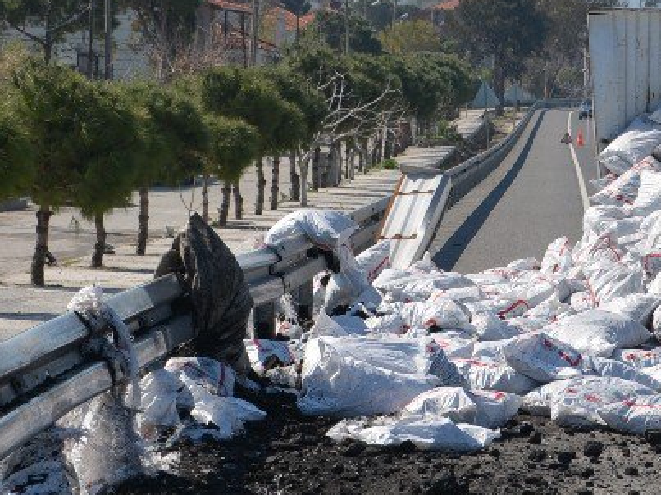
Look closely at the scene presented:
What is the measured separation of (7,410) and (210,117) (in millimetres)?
33403

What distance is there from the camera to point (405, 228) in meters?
17.9

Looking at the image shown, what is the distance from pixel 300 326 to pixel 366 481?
4487 mm

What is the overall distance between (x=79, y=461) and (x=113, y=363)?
0.44 metres

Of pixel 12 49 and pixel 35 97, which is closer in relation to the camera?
pixel 35 97

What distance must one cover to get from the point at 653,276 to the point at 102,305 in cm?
735

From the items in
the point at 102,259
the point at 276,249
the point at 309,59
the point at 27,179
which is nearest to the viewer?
the point at 276,249

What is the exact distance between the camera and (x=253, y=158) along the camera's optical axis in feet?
139

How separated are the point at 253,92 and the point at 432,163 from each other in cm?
1913

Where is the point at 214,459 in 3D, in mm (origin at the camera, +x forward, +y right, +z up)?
(7718, -542, -993)

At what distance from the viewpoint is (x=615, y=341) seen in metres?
11.6

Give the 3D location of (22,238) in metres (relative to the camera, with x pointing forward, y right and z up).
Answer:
(44.95, -8.20, 0.22)

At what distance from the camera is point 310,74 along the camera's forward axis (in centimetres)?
6733

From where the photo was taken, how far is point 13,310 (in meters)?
22.1

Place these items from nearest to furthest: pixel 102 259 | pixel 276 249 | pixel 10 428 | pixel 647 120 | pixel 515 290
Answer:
pixel 10 428, pixel 276 249, pixel 515 290, pixel 647 120, pixel 102 259

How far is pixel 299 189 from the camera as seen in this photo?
2262 inches

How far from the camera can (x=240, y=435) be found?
8.38 m

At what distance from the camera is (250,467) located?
7700mm

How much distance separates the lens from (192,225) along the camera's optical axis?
30.0 ft

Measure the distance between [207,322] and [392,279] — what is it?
200 inches

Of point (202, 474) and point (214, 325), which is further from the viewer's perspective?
point (214, 325)

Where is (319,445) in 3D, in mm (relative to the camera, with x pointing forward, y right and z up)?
(8315, -58, -1000)
